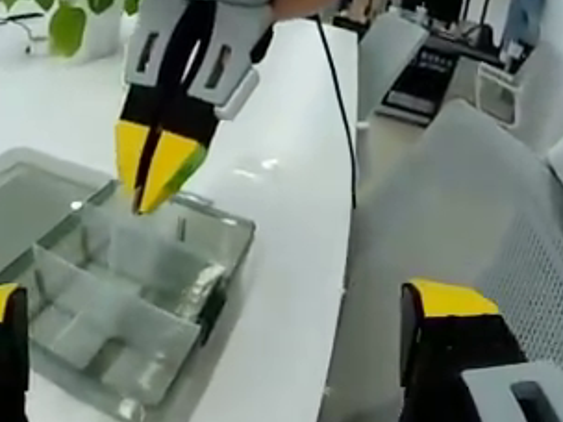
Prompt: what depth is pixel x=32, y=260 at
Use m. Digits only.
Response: 0.208

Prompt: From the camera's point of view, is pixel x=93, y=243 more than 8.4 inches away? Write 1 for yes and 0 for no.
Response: 1

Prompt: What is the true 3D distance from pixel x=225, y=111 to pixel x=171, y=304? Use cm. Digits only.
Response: 14.2

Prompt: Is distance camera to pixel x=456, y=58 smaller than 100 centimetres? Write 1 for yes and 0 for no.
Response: 0

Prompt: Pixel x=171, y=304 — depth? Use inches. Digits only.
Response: 10.3

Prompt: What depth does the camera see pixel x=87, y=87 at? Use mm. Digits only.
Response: 520

